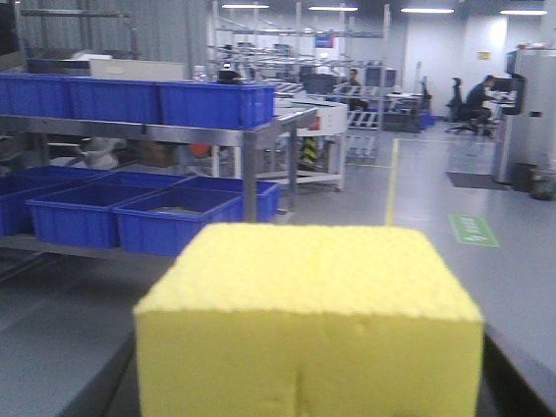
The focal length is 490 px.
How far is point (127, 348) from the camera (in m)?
0.096
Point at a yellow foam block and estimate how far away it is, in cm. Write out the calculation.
Location: (307, 343)
Edge pixels: (137, 346), (482, 346)
Apparent size = 482 − 137 = 345 px
Real size ≈ 5.1 cm
Depth = focal length × real size ÷ apparent size = 490 × 5.1 ÷ 345 = 7.2 cm
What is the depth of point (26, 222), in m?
2.049
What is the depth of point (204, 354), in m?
0.070
